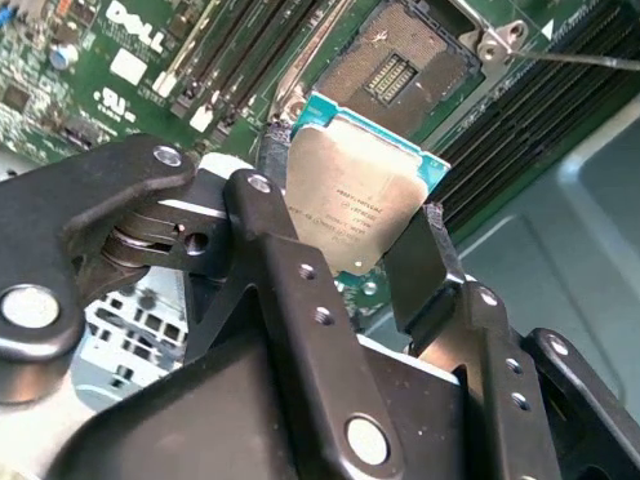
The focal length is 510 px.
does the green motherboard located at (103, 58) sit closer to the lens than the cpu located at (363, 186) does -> no
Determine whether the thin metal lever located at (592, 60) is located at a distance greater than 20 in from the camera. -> no
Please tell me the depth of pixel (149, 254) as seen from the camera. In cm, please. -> 10.3 cm
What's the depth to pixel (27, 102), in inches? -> 9.1 in
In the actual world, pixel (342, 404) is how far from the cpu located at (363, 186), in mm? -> 87 mm
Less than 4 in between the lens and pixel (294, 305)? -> yes
